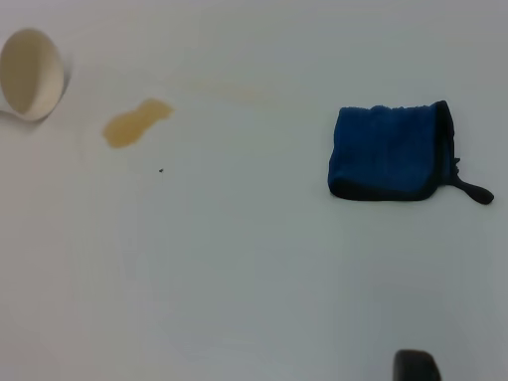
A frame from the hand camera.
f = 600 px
Figure out the length of the stain at (x=136, y=122).
(A) 4.0 centimetres
(B) 2.2 centimetres
(C) 13.6 centimetres
(D) 7.4 centimetres
Answer: D
Q: distance between the stain at (x=136, y=122) and the rag at (x=388, y=152)?
(A) 26.2 centimetres
(B) 12.0 centimetres
(C) 5.5 centimetres
Answer: A
Looking at this photo, what's the depth of the rag at (x=388, y=152)?
(A) 34.0 centimetres
(B) 58.6 centimetres
Answer: B
